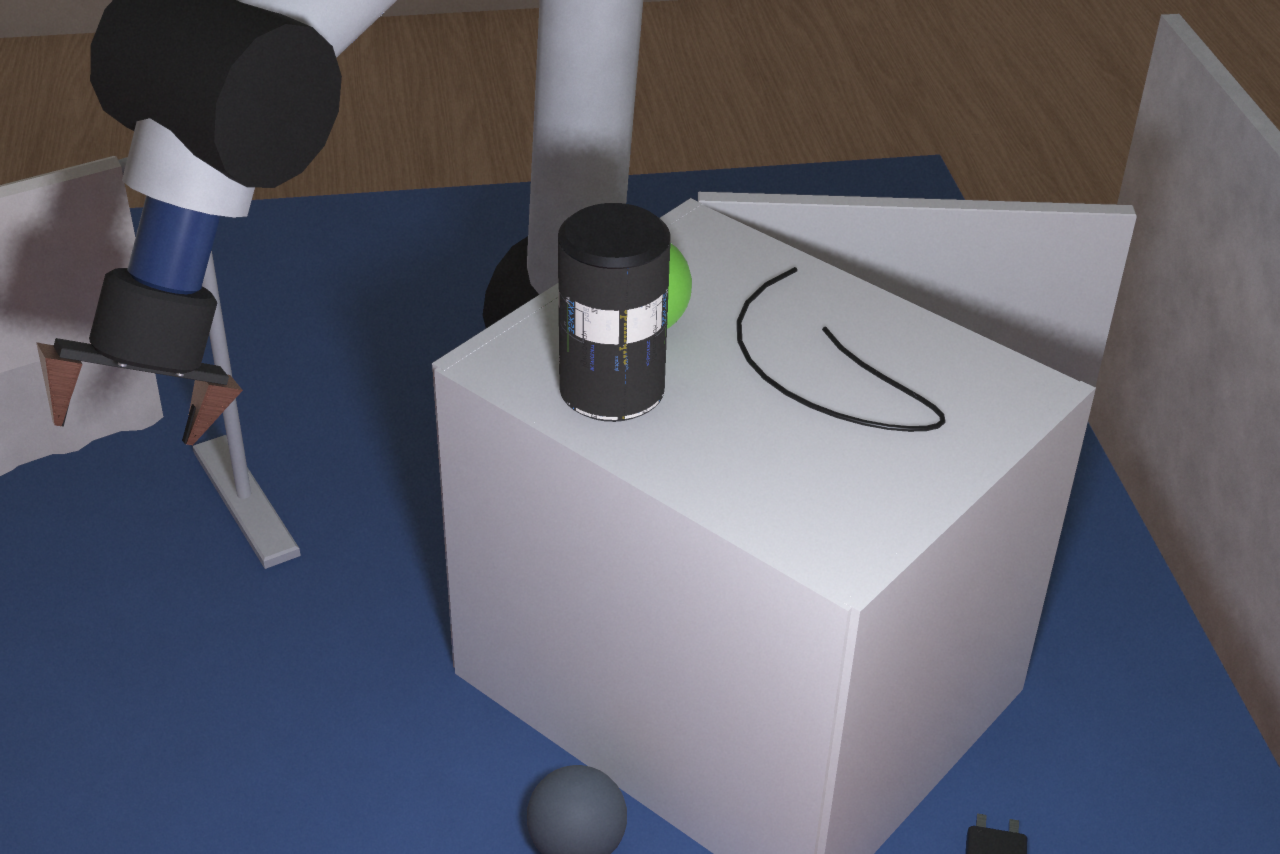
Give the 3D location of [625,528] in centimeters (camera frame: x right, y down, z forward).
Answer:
(-0.9, 6.2, 105.7)

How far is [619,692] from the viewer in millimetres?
1155

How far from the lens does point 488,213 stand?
5.815 feet

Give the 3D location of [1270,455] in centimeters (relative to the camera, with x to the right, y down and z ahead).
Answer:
(60.6, 2.7, 167.6)

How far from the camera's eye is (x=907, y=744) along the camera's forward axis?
3.707ft

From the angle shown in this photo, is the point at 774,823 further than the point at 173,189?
Yes

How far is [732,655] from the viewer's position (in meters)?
1.05

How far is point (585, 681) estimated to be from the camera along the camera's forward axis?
1177 mm

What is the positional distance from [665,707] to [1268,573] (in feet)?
2.71

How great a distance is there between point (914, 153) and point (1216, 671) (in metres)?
2.33

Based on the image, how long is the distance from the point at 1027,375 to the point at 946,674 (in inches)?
7.88

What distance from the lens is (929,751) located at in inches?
46.30

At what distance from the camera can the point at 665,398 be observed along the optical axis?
1.09 metres

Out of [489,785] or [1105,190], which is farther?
[1105,190]

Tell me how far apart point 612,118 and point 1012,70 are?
8.961ft

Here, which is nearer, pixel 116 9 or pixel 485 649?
pixel 116 9

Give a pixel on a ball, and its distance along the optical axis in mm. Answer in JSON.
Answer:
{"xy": [577, 812], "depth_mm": 1125}

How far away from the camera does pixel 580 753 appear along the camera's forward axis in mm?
1229
